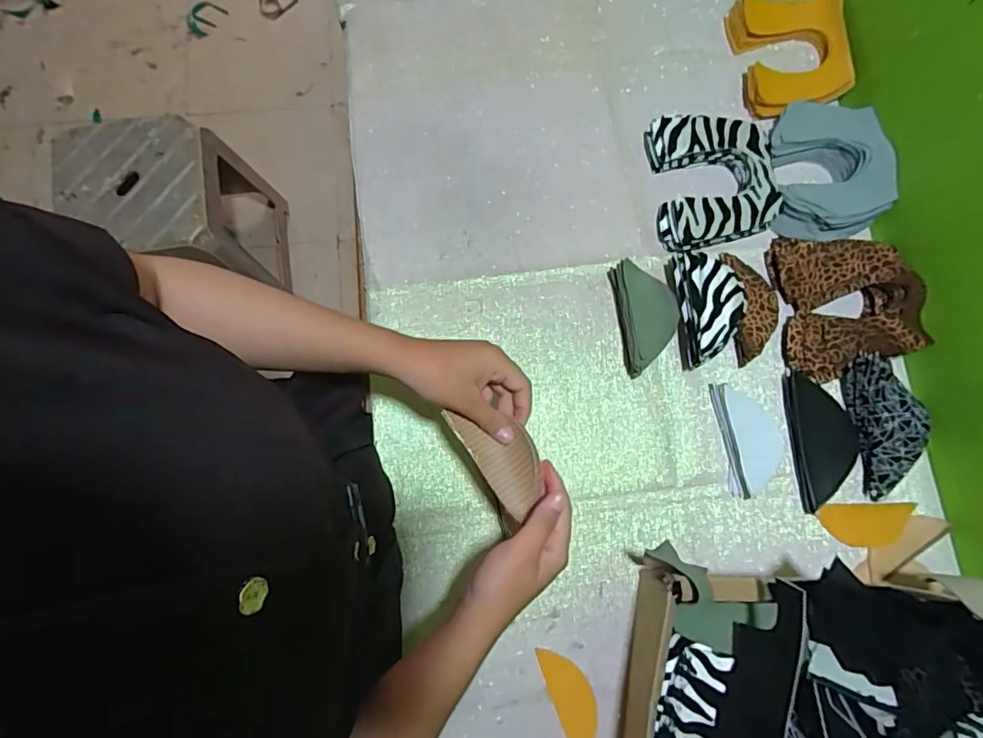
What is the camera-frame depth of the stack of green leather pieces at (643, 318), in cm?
56.5
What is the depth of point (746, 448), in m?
0.541
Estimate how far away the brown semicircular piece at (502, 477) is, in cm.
42.9
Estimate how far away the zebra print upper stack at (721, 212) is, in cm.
60.4
